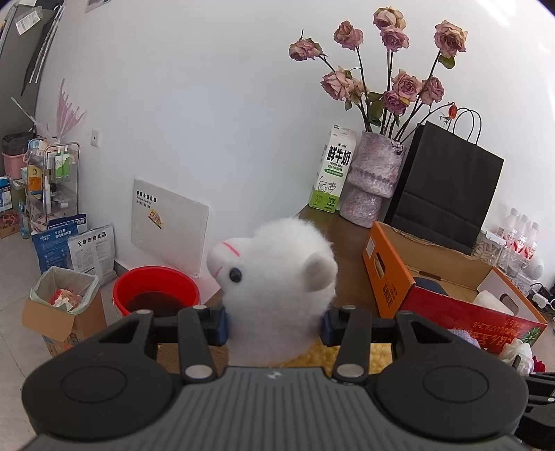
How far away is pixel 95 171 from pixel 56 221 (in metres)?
0.36

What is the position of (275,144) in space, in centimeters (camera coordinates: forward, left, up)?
(78.0, -0.1, 27.5)

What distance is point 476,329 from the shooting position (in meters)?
0.24

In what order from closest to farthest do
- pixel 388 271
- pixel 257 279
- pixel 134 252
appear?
pixel 257 279 → pixel 388 271 → pixel 134 252

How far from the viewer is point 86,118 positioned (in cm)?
104.3

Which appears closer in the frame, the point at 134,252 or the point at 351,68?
the point at 351,68

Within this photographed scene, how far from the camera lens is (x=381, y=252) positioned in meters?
0.36

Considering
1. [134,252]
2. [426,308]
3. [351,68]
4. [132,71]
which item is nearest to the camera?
[426,308]

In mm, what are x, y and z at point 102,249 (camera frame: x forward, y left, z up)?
(1118, 885, -89)

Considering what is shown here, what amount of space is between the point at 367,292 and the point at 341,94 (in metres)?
0.40

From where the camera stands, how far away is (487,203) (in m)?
0.51

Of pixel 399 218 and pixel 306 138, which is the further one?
pixel 306 138

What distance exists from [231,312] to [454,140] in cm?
68.5

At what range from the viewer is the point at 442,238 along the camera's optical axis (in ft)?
1.91

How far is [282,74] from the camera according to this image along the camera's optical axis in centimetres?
70.3

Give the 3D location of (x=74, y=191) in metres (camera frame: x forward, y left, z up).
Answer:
(1.198, 1.201, 0.243)

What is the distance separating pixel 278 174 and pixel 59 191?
1493 millimetres

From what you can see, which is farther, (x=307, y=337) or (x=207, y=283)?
(x=207, y=283)

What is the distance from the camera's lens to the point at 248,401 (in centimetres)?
4.9

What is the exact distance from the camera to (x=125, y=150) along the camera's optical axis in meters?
1.00

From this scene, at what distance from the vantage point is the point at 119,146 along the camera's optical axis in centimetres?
100.3

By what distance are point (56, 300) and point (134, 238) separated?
0.52m

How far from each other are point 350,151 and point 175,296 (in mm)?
833
